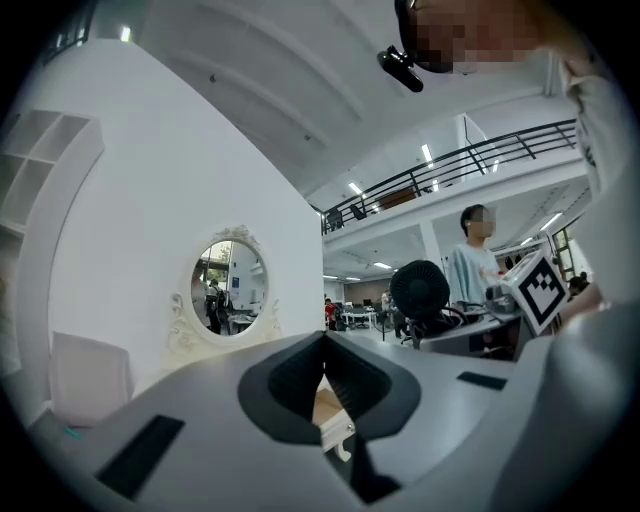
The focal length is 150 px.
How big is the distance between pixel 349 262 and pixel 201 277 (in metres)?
4.715

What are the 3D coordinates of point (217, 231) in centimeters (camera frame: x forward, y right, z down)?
(76.5, -59.1, -14.2)

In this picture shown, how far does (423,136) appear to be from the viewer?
3.269m

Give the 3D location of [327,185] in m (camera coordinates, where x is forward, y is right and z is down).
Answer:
(5.300, 0.255, -2.629)

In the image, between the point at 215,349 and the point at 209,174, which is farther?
the point at 209,174

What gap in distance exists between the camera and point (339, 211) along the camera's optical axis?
4.019 meters

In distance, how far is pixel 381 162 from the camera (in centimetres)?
430.4

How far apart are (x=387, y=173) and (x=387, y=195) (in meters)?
2.309

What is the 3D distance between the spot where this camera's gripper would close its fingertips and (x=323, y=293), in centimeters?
129.1

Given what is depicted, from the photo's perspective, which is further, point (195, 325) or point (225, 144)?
point (225, 144)

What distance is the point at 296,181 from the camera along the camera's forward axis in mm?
5091

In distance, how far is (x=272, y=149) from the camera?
4.006m

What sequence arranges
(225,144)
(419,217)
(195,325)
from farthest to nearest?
1. (419,217)
2. (225,144)
3. (195,325)

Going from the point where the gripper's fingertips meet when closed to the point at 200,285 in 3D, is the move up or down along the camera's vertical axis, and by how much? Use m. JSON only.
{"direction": "down", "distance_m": 0.103}

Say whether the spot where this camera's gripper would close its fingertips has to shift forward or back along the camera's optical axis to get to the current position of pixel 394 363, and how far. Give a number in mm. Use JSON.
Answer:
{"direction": "back", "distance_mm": 54}

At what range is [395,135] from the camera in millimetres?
3421

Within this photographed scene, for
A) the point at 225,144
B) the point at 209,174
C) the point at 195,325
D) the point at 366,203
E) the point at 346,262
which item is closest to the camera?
the point at 195,325

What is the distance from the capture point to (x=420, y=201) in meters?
2.400

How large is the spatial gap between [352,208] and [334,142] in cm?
215.1

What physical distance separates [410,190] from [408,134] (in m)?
2.271

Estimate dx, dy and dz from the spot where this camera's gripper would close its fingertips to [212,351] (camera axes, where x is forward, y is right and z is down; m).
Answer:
(0.494, -0.565, 0.439)

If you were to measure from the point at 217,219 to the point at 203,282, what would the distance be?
0.369 metres

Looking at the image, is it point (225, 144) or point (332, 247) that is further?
point (332, 247)

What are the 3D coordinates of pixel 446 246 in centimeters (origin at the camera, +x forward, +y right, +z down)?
(361.9, 362.6, -28.0)

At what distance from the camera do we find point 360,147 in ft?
12.827

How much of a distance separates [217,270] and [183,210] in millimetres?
388

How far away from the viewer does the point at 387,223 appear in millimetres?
2867
